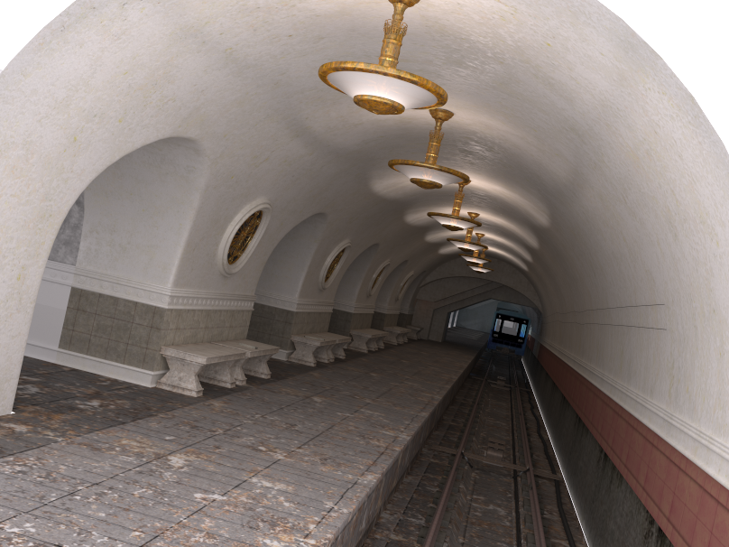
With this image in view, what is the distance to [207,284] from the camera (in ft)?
35.5

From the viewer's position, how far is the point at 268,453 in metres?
7.58

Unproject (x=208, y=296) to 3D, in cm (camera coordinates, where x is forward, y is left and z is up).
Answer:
(1092, 213, -31)

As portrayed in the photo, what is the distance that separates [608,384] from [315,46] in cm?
663

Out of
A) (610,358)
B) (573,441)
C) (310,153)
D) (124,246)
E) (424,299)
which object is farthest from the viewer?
(424,299)

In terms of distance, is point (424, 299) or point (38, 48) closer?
point (38, 48)

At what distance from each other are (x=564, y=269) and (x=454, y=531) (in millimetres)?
8134

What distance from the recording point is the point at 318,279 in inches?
657

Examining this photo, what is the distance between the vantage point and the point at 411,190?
15.7 meters

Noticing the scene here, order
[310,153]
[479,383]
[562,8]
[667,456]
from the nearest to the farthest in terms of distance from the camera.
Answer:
[562,8] < [667,456] < [310,153] < [479,383]

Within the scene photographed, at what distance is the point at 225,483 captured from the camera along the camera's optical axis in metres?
6.27

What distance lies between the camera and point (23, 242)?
260 inches

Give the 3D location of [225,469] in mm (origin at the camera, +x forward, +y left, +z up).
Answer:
(6668, 1166, -1641)

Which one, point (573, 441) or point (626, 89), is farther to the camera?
point (573, 441)

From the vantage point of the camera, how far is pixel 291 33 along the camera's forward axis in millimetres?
7033

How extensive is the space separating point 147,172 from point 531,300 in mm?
25564

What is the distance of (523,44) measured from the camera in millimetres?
6319

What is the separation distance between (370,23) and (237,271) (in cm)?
537

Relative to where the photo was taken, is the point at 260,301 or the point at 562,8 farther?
the point at 260,301

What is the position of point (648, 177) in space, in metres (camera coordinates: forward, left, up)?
(6.48, -2.29, 0.78)

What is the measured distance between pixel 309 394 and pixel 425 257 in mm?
16853

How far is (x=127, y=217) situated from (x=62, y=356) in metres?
1.93

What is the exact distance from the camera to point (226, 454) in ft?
23.6
